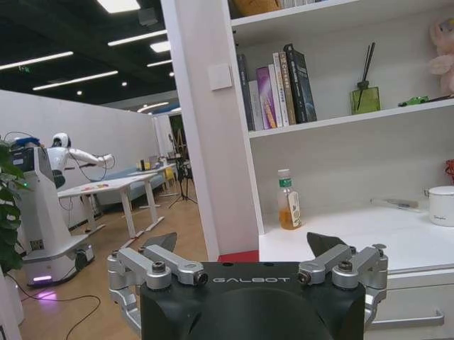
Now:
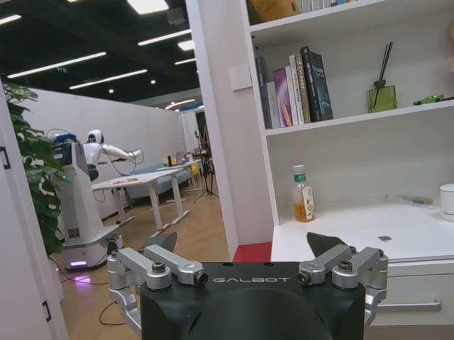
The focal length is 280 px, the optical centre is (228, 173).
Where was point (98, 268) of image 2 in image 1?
[65, 282]
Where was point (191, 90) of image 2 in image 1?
[164, 93]
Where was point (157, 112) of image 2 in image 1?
[128, 115]
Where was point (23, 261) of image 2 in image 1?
out of view
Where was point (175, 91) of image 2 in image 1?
[148, 93]
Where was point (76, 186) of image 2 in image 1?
[39, 194]
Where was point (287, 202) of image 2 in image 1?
[271, 208]
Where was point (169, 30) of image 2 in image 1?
[141, 30]
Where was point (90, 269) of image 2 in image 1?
[56, 284]
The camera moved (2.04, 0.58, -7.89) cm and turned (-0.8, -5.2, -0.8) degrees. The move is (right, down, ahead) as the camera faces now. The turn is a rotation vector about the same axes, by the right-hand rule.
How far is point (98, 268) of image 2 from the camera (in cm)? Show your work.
Same point in image 1: (65, 282)
Lens distortion: small
Corrected for the turn = (65, 282) rotated by (0.8, 5.2, 0.8) degrees = (97, 271)
Parallax in y = 271 - 268 = 3 px, too small to triangulate
Estimated depth ≈ 286.9 cm
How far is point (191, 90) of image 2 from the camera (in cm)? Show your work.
Same point in image 1: (164, 93)
Lens distortion: small
Corrected for the turn = (164, 93) rotated by (0.8, 5.2, 0.8) degrees = (191, 89)
Parallax in y = 89 - 90 = -1 px, too small to triangulate
Estimated depth ≈ 655.4 cm
